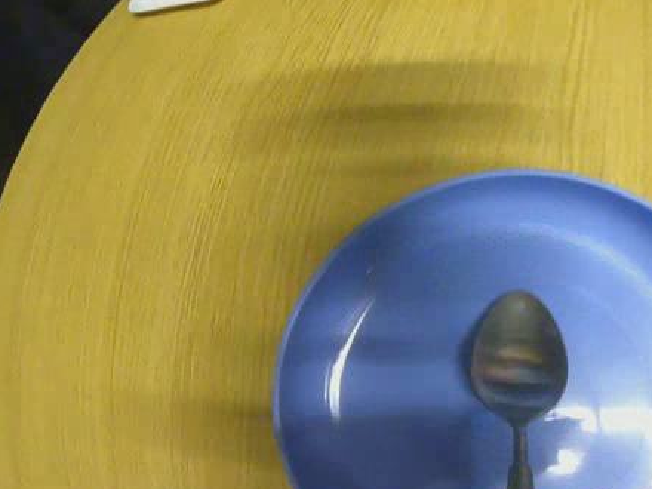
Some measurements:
What's the 3D distance the blue plate at pixel (402,279) to the spoon at pixel (519,360)?
Answer: about 6.5 centimetres
What's the 3D distance the spot at pixel (236,322) to the spot at pixel (141,428)?
Answer: about 9.5 centimetres
What's the 3D distance the spot at pixel (514,255) to the spot at pixel (577,137)?
Answer: about 8.6 centimetres
What's the 3D distance the spot at pixel (643,117) to the spot at pixel (402,24)?
Answer: about 16.3 centimetres
In terms of distance from the camera, does the blue plate at pixel (402,279) exceed the spoon at pixel (519,360)? Reply YES or NO.
Answer: YES
What is the depth value of the spot at pixel (187,134)?
Answer: about 30.6 centimetres
Of the spot at pixel (577,137) and the spot at pixel (402,24), which sits deeper in the scene?
Answer: the spot at pixel (402,24)
